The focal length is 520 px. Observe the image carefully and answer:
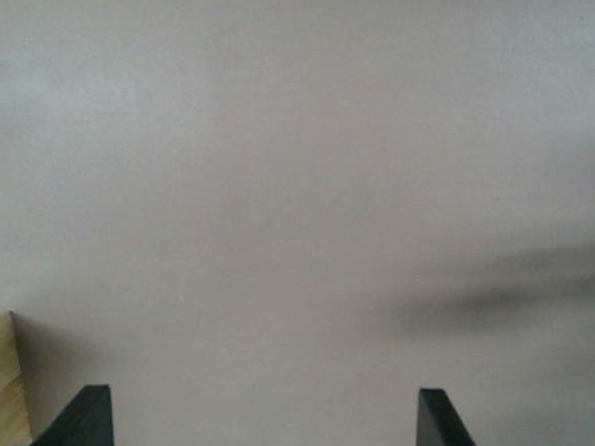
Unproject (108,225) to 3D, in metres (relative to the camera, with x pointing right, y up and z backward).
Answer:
(-0.198, -0.002, -0.546)

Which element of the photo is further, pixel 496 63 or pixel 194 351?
pixel 194 351

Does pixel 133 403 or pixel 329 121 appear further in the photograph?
pixel 133 403

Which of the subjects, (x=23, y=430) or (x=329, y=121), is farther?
(x=23, y=430)

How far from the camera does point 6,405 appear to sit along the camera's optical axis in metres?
0.554

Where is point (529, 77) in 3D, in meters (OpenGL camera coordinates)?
(0.226, 0.142, -0.497)

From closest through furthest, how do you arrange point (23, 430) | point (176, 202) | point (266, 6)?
point (266, 6)
point (176, 202)
point (23, 430)

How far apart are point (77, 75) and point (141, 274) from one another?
213mm

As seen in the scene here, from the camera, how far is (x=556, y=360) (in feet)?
1.808

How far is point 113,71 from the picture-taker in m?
0.514

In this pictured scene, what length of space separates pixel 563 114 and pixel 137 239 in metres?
0.449

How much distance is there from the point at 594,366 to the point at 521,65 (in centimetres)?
32.7

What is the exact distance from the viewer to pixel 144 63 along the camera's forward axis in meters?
0.511

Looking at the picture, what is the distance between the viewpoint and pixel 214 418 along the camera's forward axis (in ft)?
1.903

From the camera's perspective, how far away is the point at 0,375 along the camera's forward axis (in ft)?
1.803

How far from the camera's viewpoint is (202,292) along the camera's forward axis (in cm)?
55.3

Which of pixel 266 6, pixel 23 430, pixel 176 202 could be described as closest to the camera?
pixel 266 6

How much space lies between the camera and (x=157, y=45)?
1.661 feet

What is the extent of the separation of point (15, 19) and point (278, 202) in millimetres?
317

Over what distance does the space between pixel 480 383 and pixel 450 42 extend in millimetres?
357

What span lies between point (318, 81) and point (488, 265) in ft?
0.839

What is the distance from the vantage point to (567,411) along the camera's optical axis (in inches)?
22.07

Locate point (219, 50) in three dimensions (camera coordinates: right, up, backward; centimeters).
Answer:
(-7.6, 16.9, -50.5)
